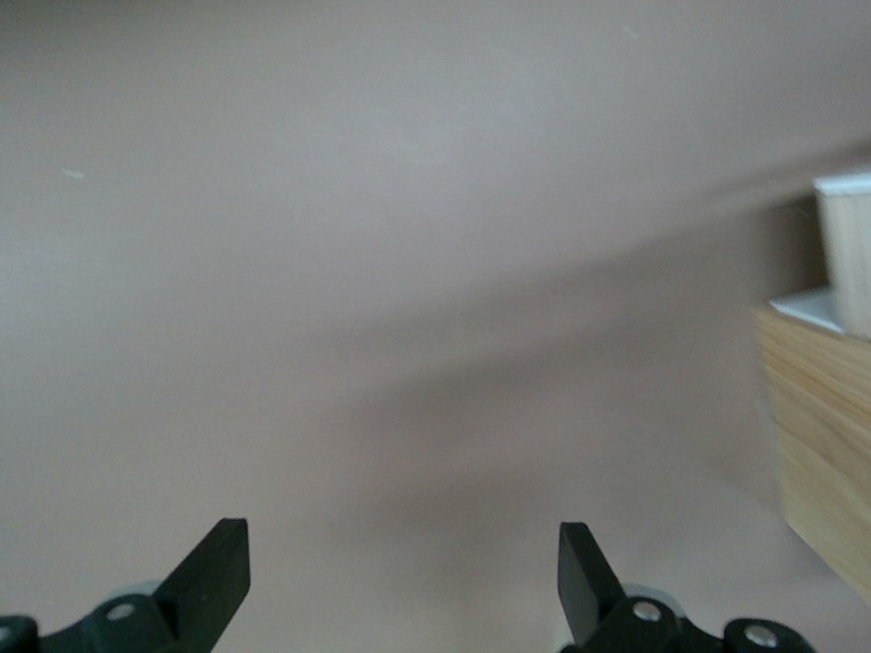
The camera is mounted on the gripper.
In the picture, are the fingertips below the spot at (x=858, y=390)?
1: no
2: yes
2: yes
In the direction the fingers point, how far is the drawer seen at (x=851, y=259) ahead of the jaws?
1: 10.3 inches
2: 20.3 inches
1: 10.3 inches
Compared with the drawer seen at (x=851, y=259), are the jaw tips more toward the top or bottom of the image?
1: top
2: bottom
2: bottom
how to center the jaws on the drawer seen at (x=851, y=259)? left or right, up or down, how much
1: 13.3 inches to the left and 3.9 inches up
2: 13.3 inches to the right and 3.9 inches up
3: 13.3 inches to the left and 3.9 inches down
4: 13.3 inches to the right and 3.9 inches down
2: 13.3 inches to the right and 3.9 inches up
